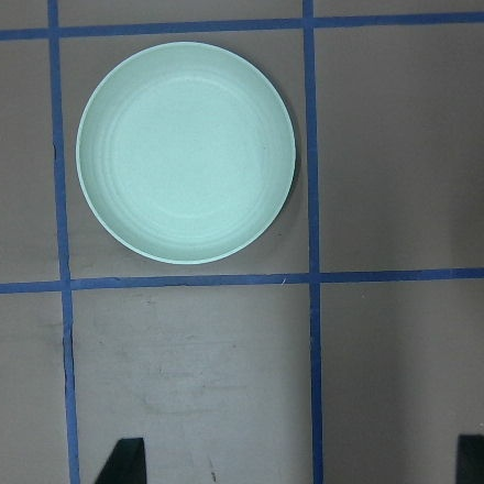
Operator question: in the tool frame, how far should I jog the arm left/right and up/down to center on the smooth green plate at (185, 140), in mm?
Shift 82 millimetres to the left and 142 millimetres up.
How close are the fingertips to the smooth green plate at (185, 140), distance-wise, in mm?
The gap is 377 millimetres.
